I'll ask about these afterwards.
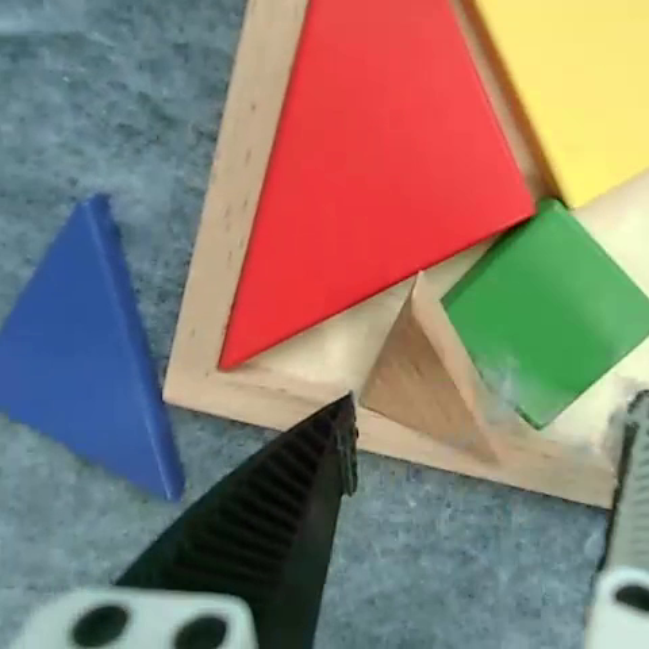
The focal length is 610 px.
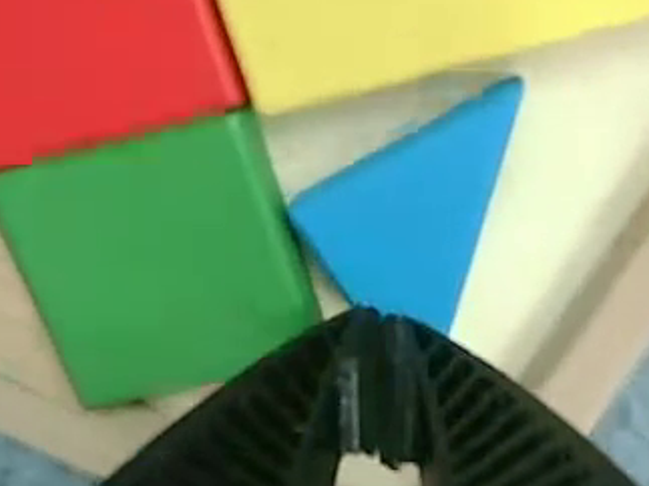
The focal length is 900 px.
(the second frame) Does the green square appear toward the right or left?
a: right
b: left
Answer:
b
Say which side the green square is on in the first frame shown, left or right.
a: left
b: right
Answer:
b
